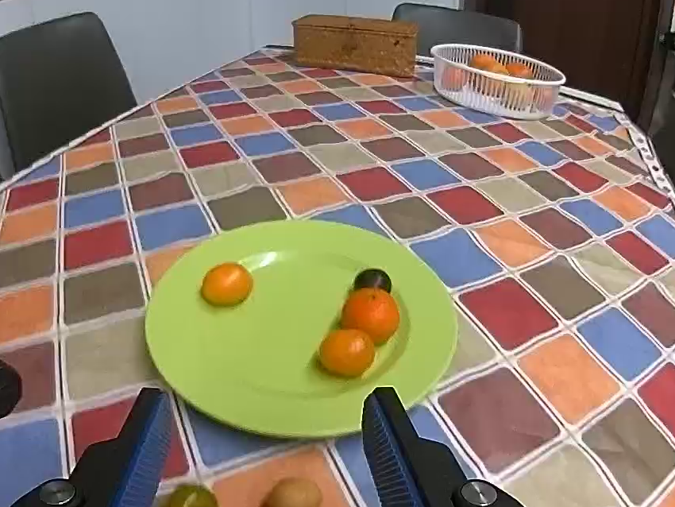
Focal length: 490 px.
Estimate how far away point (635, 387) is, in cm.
28.5
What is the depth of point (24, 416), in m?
0.288
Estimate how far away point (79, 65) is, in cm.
109.2
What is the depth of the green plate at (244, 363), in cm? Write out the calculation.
Real size ≈ 21.4 cm
Edges: (145, 322), (455, 335)
Apparent size = √((455 − 145)² + (335 − 322)²) = 310 px
Distance = focal length × real size / apparent size = 490 × 21.4 / 310 = 33.8 cm
